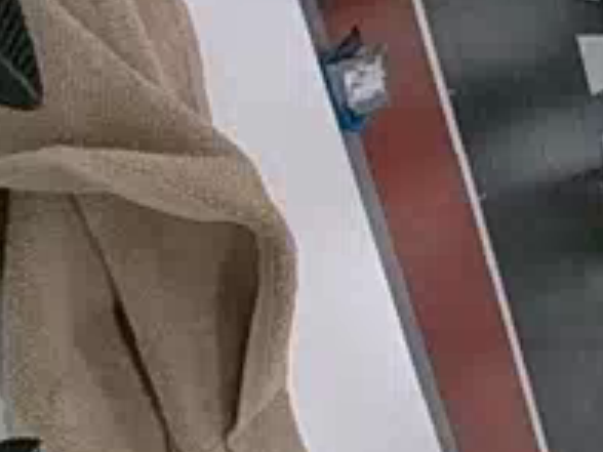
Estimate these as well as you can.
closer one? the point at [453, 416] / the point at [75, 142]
point at [75, 142]

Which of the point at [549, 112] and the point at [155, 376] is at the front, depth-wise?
point at [155, 376]

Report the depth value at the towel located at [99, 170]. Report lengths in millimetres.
212

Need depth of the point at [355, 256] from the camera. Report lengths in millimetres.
478

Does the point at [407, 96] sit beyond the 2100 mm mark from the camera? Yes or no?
Yes.

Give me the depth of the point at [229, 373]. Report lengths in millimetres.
296

